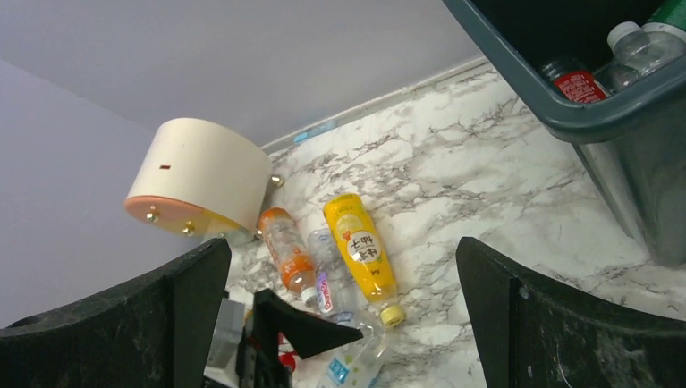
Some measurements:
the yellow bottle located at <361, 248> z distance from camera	56.8 cm.
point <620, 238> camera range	40.8 cm.
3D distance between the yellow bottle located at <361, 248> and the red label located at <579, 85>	34.0 cm.
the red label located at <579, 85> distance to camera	38.5 cm.
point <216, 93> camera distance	83.1 cm.
